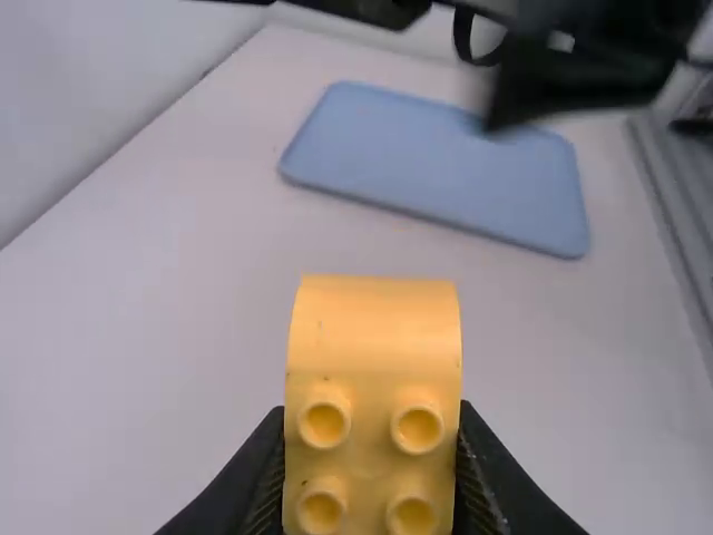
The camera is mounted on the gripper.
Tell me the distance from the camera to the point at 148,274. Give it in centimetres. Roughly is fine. 39 centimeters
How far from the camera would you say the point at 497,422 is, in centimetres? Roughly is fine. 35 centimeters
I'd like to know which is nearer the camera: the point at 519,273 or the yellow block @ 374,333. the yellow block @ 374,333
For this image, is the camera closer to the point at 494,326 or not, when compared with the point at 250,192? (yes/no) yes
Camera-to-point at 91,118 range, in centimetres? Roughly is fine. 47 centimeters
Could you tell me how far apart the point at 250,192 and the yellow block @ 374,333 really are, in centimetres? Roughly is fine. 44 centimeters
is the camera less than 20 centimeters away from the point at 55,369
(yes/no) no
